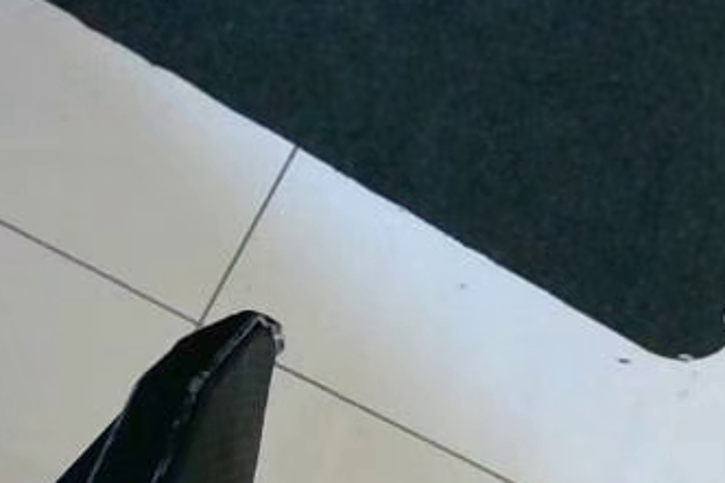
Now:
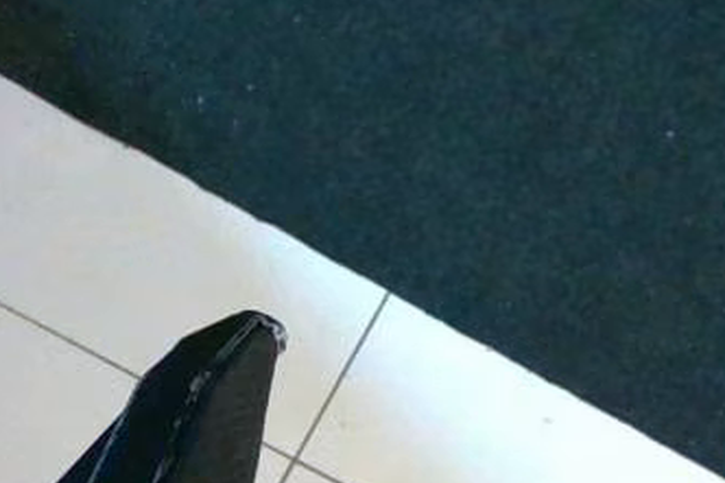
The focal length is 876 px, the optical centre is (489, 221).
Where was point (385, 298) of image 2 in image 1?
[292, 153]
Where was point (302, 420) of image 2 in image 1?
[205, 283]
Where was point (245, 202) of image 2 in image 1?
[136, 43]
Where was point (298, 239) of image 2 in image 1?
[196, 86]
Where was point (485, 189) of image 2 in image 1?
[400, 35]
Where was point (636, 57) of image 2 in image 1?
out of view
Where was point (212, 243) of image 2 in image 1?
[102, 89]
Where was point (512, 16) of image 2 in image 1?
out of view
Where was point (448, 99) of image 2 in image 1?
out of view
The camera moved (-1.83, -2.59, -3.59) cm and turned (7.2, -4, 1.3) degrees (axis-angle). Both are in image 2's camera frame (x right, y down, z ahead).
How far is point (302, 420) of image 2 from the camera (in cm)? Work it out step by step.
Match in image 1: (205, 283)
Lens distortion: small
With the camera's turn undone = (205, 283) rotated by (-7.2, 4, -1.3) degrees = (270, 399)
Disparity in x = 270 - 302 = -32 px
Pixels from centre = 270 - 489 = -219 px
Depth = (focal length × move right - pixels from centre × move ahead) / disparity = (876 × (-1.83) - (-219) × (-3.59)) / (-32) = (-1603.08 - 786.21) / (-32) = -2389.29 / (-32) = 74.7 cm
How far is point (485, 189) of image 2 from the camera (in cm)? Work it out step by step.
Match in image 1: (400, 35)
Lens distortion: small
With the camera's turn undone = (400, 35) rotated by (-7.2, 4, -1.3) degrees = (460, 150)
Disparity in y = 150 - 189 = -39 px
Pixels from centre = 150 - 221 = -71 px
Depth = (focal length × move down - pixels from centre × move ahead) / disparity = (876 × (-2.59) - (-71) × (-3.59)) / (-39) = (-2268.84 - 254.89) / (-39) = -2523.73 / (-39) = 64.7 cm
